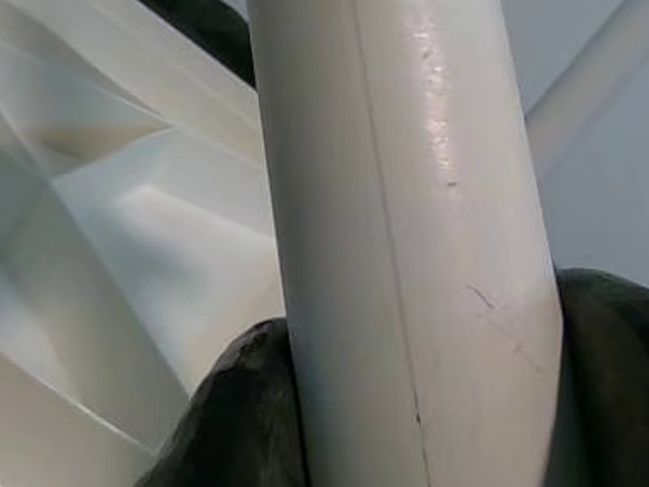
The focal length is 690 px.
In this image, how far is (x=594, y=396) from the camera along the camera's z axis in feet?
0.237

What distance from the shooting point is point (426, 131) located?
0.077 meters

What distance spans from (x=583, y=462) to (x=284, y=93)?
0.182 ft

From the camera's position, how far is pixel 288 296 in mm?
84

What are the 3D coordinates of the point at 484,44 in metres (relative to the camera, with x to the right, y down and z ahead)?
(0.020, -0.024, 0.083)

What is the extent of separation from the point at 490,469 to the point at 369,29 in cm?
5.1

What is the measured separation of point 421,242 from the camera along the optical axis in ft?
0.246

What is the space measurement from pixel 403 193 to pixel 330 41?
2.1cm

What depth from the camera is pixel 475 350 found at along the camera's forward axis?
7.3 centimetres

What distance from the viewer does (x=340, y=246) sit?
0.077 metres

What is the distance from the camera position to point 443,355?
0.073m

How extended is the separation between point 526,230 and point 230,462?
42mm

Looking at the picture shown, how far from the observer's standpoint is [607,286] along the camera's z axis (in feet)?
0.263

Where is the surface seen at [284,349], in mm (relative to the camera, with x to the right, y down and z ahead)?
(-5, 13, 85)

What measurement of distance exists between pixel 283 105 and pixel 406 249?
0.080 ft

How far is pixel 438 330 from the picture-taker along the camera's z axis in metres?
0.073

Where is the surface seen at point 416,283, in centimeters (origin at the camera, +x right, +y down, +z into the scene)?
(1.0, 0.4, 7.4)
